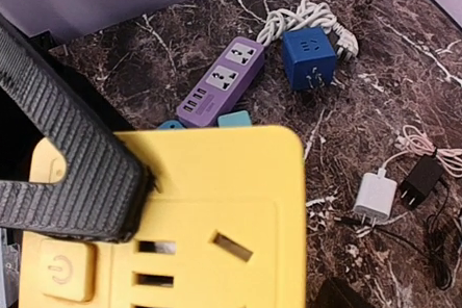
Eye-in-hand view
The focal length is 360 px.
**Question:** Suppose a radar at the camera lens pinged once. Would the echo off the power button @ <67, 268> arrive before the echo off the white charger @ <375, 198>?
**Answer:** yes

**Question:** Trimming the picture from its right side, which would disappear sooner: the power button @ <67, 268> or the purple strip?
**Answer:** the purple strip

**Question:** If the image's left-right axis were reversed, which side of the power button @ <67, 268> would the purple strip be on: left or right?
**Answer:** left

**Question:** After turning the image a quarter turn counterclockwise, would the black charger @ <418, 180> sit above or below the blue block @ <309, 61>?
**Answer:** above

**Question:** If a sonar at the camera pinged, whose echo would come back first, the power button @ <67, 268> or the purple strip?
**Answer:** the power button

